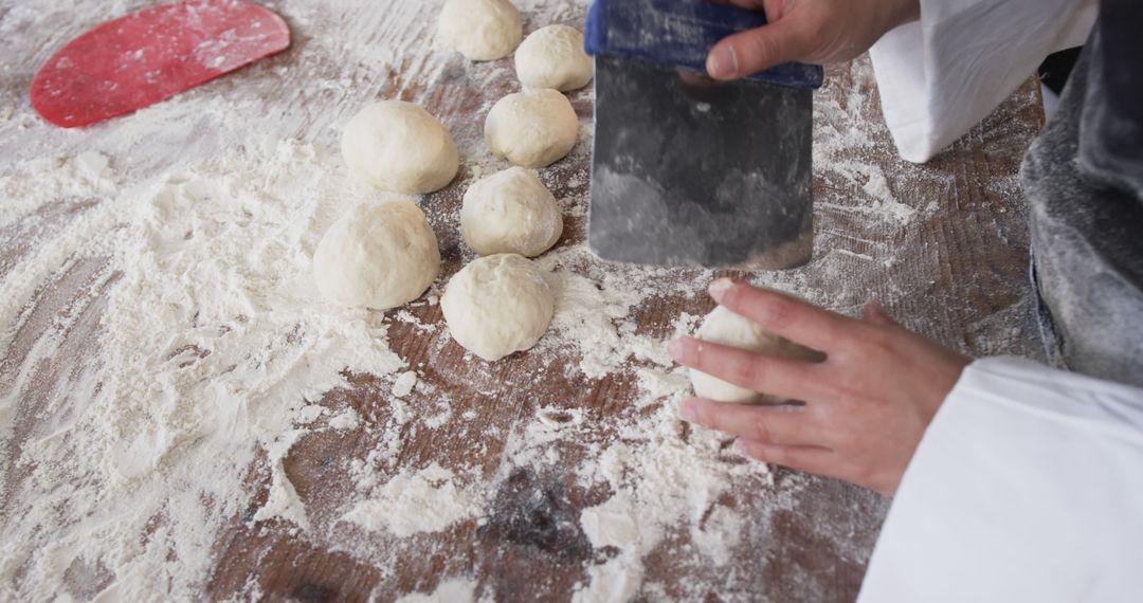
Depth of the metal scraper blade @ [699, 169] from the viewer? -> 52.4 cm
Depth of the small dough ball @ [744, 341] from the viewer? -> 50.3 cm
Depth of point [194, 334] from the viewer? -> 59.7 cm
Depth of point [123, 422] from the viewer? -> 55.2 cm
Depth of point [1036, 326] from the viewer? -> 55.0 cm
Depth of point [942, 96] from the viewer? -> 60.9 cm
